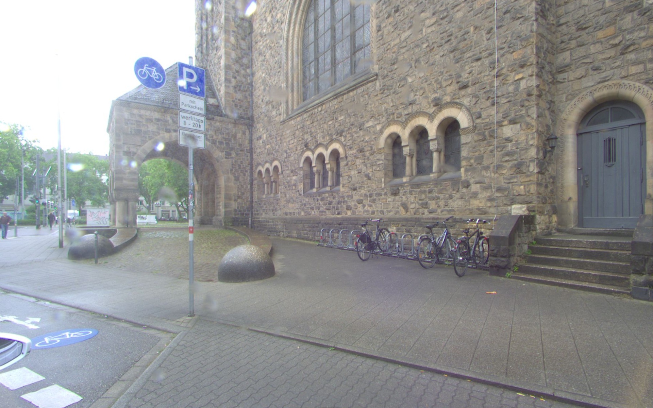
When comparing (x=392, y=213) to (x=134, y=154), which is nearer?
(x=392, y=213)

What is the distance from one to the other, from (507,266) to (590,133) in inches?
151

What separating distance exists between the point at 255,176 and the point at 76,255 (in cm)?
1060

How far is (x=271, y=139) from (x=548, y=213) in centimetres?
1394

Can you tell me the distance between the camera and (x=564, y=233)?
25.7ft

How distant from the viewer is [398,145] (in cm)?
1123

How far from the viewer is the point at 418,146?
1062 cm

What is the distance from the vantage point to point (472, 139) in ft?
28.2

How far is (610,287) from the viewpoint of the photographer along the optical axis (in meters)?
5.44

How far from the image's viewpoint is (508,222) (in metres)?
6.93

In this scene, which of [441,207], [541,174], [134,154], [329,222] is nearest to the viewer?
[541,174]

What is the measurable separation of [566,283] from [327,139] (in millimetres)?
9915

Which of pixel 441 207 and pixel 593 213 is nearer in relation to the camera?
pixel 593 213

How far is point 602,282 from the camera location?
5626 mm

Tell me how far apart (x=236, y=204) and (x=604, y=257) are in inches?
684

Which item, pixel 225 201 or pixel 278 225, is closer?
pixel 278 225

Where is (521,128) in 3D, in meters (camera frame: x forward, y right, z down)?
(7.63, 4.45, -1.80)

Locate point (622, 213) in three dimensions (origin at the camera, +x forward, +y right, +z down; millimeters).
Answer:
(7174, 6350, 58)

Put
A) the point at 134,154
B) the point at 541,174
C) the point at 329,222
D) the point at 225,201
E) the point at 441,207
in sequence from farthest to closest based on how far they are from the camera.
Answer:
the point at 225,201
the point at 134,154
the point at 329,222
the point at 441,207
the point at 541,174

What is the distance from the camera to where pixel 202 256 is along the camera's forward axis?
424 inches

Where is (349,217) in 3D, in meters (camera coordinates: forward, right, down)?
(12.57, 0.85, 0.26)

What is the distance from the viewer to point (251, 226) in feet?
66.2

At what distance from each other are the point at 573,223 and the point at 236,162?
1677cm
